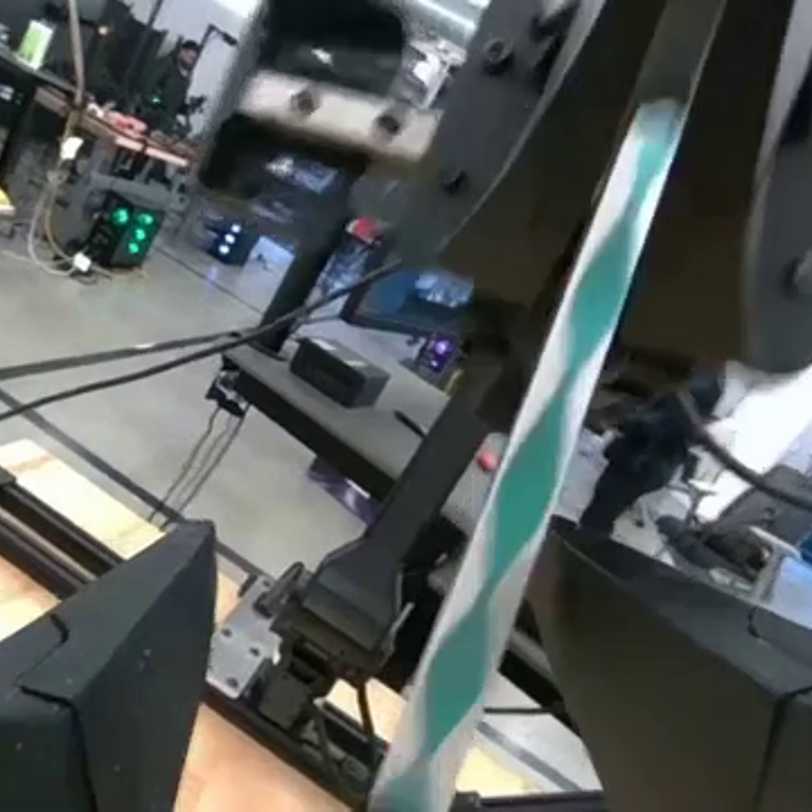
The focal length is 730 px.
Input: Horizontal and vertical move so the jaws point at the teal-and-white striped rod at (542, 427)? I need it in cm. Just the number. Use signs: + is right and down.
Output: 2.0, -2.3
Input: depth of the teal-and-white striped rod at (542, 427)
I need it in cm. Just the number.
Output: 8.9
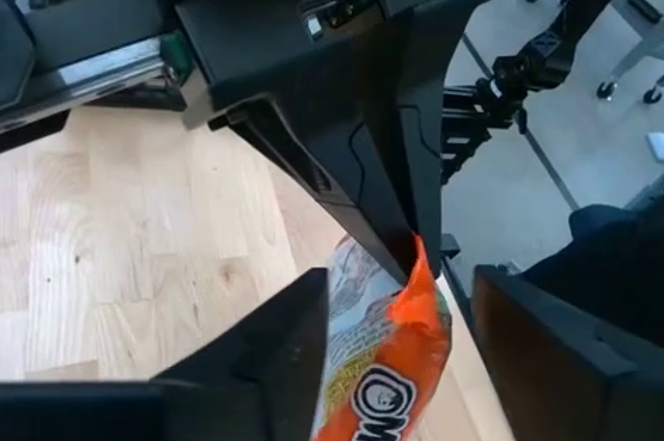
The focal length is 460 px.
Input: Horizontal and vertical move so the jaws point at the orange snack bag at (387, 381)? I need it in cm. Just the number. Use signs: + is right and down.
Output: -0.2, 2.2
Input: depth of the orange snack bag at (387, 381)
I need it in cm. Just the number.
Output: 10.8
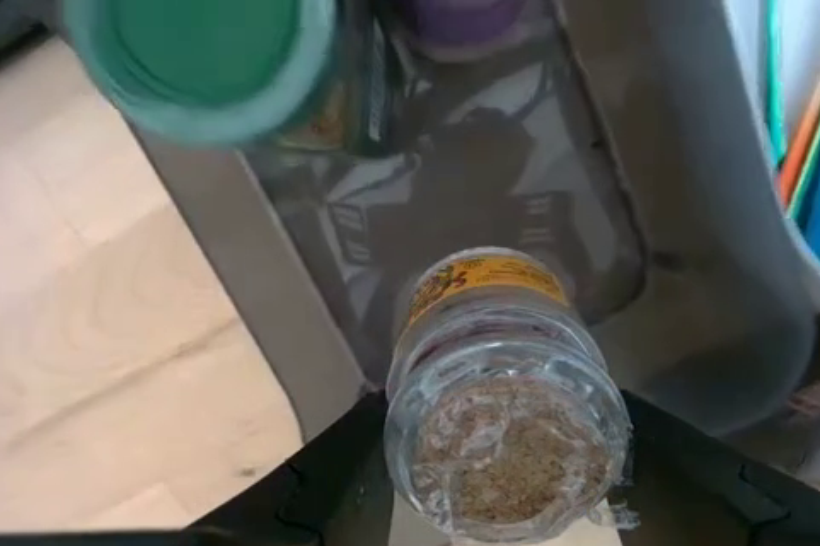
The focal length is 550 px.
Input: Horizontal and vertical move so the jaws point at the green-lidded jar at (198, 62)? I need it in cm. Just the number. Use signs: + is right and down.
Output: -5.0, -6.3
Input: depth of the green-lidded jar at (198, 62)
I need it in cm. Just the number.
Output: 9.0
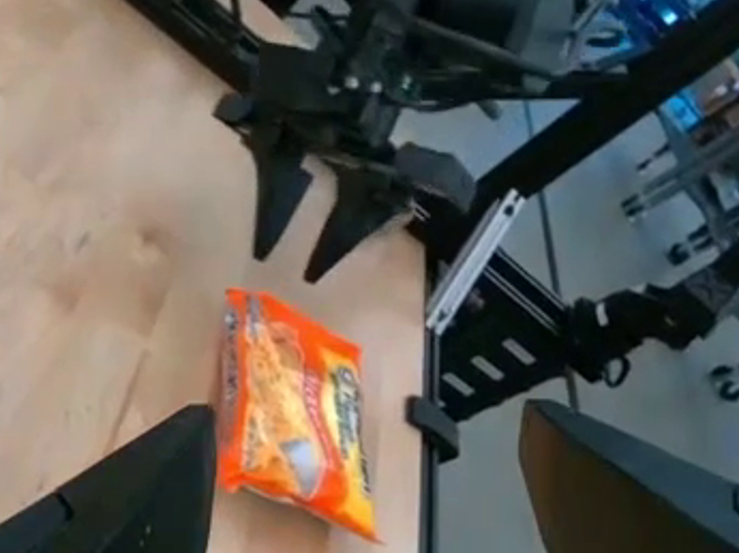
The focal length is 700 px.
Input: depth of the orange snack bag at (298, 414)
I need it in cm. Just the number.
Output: 40.5
